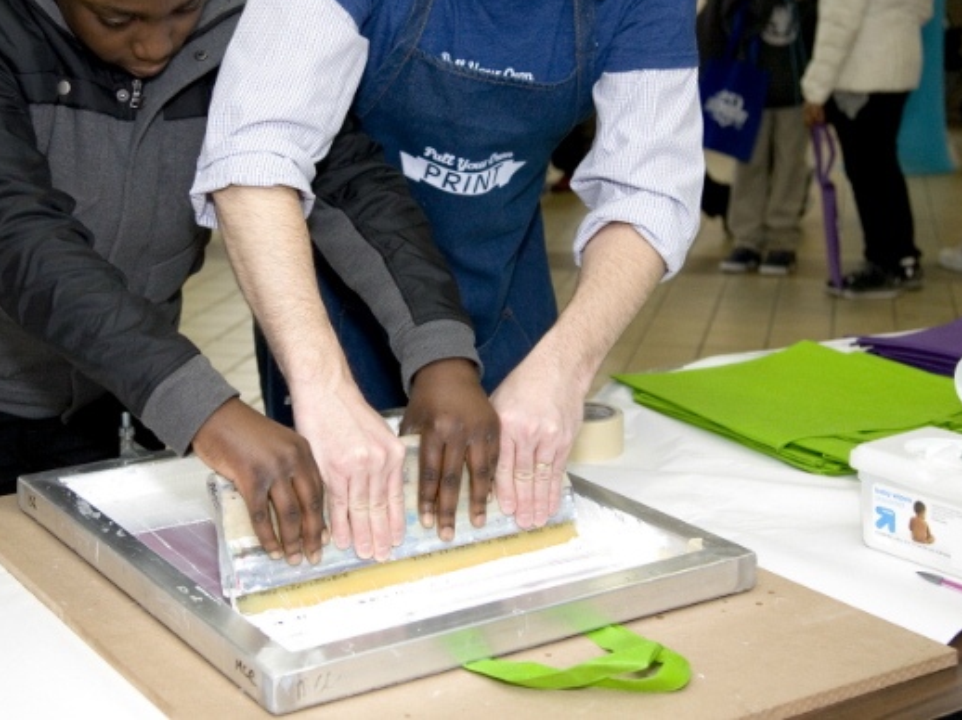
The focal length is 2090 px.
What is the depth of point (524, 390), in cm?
194.0
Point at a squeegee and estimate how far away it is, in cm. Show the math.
Pixel: (355, 572)
Endpoints: (221, 565), (574, 527)
Apparent span = sqrt((574 - 221)^2 + (565 - 527)^2) = 355 px
True span: about 30.5 cm
Distance = focal length * true span / apparent span = 2090 * 30.5 / 355 = 179.6 cm
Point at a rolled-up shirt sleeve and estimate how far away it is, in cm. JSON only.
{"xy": [279, 91], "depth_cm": 196.4}
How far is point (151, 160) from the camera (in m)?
2.11
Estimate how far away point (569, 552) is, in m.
1.90
